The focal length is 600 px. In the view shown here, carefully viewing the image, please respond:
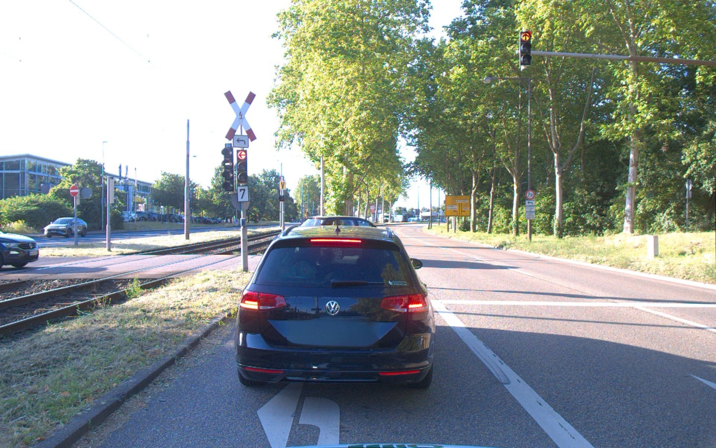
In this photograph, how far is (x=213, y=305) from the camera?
32.0 feet

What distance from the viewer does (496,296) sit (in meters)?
12.5

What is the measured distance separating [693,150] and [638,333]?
77.8 feet

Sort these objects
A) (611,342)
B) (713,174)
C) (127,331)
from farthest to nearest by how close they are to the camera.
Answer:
(713,174), (611,342), (127,331)

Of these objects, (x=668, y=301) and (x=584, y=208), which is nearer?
(x=668, y=301)

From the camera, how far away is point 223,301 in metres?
10.3

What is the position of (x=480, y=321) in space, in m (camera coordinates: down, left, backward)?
(1.48, -1.78, -9.24)

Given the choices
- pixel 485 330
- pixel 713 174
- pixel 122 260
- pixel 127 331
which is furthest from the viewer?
pixel 713 174

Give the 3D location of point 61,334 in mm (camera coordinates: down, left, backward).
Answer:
(1327, 3693, -7349)

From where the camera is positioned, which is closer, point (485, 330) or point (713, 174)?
point (485, 330)

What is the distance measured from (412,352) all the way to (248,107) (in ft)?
39.1

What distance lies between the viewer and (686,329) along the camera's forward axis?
8.99 metres

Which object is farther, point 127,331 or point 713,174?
point 713,174

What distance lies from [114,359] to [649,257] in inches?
793

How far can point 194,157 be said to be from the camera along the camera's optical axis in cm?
4265

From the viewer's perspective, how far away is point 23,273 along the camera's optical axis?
56.5 ft

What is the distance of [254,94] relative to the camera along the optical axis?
1551 cm

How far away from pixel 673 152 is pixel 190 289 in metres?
36.3

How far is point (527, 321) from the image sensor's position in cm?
938

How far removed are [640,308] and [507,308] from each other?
260cm

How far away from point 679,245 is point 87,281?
2114cm

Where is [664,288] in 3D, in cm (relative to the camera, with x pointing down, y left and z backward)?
(158, -729, -1462)

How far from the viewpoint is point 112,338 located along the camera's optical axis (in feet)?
23.1
